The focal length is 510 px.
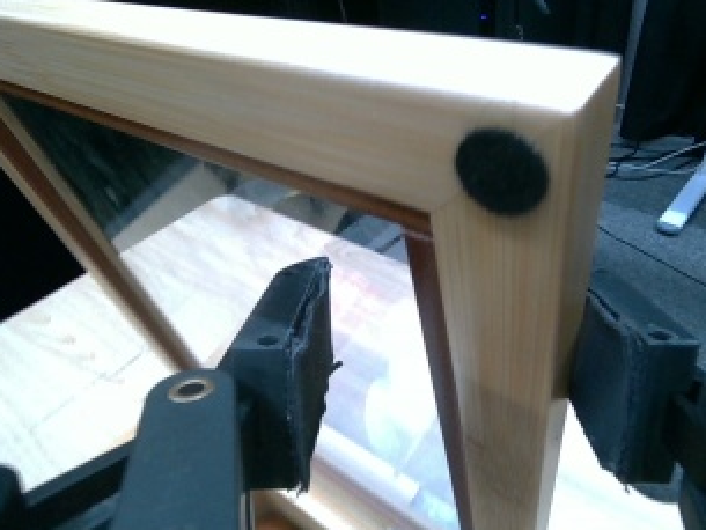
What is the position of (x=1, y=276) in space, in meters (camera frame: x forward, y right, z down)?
(1.194, -0.780, 0.025)

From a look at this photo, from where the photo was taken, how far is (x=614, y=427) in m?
0.071

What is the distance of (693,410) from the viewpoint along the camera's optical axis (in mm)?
64

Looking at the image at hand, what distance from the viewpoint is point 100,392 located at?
430 millimetres

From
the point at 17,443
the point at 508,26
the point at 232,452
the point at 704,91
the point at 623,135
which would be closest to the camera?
the point at 232,452

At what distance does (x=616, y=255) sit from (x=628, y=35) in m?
0.850

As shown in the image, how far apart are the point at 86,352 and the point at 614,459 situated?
1.591 ft

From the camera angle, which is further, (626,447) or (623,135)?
(623,135)

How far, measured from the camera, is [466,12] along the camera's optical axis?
1.357 metres

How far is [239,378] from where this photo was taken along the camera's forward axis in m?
0.072

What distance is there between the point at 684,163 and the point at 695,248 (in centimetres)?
49.3

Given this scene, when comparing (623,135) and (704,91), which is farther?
(623,135)

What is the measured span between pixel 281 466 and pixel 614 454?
0.049m

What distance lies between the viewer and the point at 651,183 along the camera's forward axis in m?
1.648

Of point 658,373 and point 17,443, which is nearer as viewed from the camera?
point 658,373

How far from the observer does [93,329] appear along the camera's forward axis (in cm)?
49.2

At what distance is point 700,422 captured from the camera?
0.204 feet

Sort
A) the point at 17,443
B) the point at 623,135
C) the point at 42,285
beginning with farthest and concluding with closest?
1. the point at 623,135
2. the point at 42,285
3. the point at 17,443

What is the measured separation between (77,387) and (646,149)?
1.976 meters

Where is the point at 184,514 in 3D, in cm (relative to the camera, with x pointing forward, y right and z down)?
(5.1, -1.6, 2.4)

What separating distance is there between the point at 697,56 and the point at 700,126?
0.257 m

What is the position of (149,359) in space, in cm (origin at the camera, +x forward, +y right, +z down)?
(45.0, -17.3, 8.1)

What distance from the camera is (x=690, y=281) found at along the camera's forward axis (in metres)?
1.283
